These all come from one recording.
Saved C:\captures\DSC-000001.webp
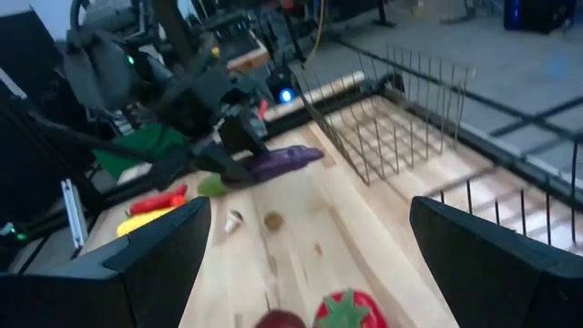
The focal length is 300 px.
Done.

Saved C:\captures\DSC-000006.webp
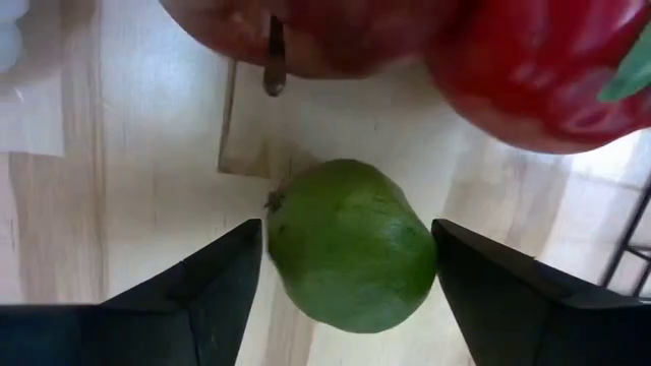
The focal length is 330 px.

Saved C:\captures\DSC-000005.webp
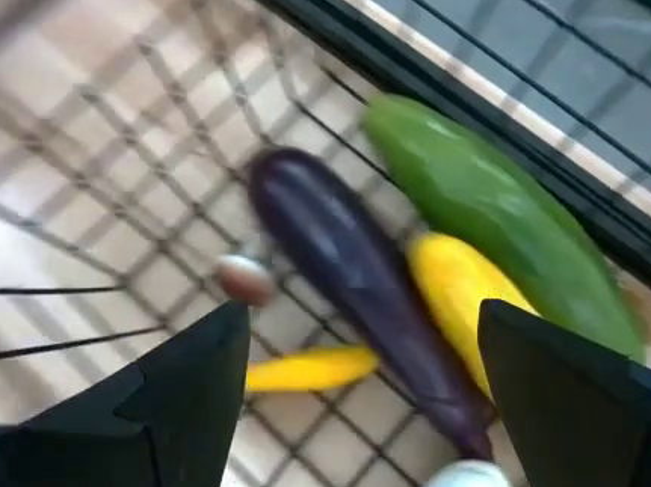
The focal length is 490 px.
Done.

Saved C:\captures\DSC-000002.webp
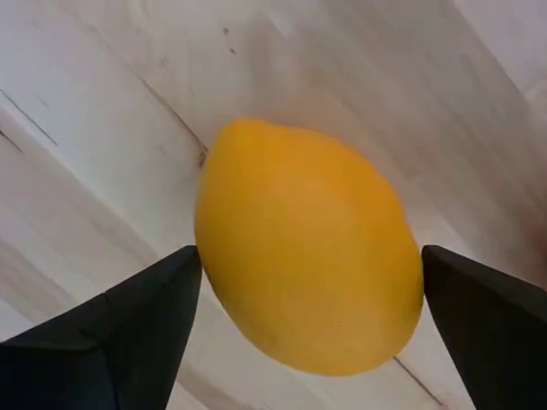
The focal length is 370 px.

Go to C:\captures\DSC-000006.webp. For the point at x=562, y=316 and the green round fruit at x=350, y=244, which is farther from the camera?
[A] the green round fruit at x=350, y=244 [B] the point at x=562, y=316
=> A
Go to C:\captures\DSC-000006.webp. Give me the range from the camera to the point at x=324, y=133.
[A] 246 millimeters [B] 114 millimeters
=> B
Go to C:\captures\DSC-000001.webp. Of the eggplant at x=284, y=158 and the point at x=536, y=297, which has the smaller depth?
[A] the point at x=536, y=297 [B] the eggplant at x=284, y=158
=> A
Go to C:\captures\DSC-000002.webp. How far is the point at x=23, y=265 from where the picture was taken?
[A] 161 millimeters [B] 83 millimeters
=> A
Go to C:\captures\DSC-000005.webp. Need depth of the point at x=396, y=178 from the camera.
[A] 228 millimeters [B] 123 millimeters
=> A
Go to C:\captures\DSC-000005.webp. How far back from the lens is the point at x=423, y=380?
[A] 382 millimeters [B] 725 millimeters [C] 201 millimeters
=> C
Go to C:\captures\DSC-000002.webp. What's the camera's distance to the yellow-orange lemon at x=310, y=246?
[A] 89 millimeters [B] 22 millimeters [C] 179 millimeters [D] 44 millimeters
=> A
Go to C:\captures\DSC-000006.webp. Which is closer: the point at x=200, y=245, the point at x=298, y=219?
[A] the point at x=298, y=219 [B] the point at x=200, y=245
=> A
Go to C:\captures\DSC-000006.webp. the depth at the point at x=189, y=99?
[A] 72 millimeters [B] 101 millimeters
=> B
